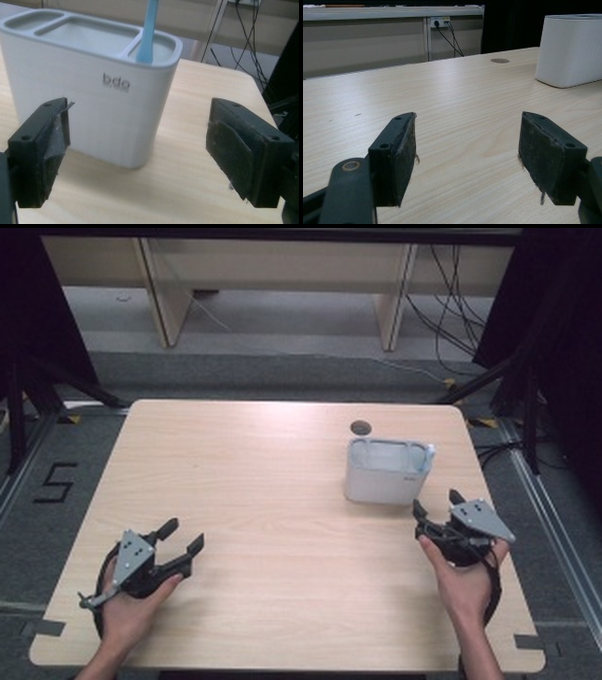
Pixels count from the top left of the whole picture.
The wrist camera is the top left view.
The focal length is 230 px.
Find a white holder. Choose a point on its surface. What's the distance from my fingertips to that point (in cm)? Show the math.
Where the fingertips would meet: at (136, 115), depth ≈ 11.2 cm
White holder: at (90, 101), depth ≈ 18.9 cm
Ahead = object depth - fingertip depth = 18.9 - 11.2 = 7.7 cm
Right of the fingertips ≈ -3.1 cm
Down from the fingertips ≈ -0.5 cm
Distance = √(ahead² + right² + down²) = √(7.7² + (-3.1)² + (-0.5)²) = 8.3 cm
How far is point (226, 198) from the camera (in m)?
0.21
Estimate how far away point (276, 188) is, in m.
0.07
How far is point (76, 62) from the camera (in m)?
0.17
